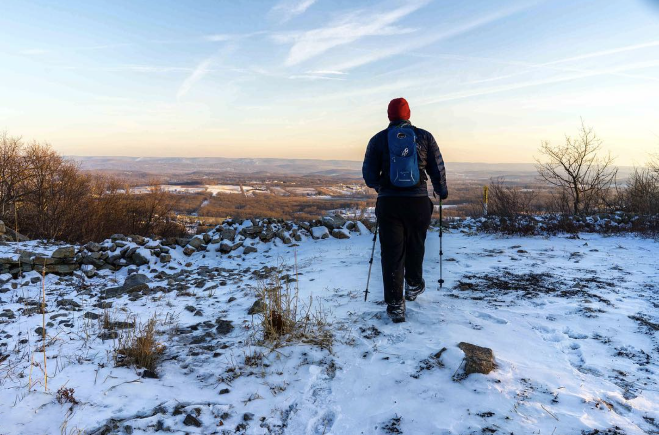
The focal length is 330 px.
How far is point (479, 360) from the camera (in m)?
2.652
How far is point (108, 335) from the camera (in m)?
3.540
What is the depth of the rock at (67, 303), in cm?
483.2
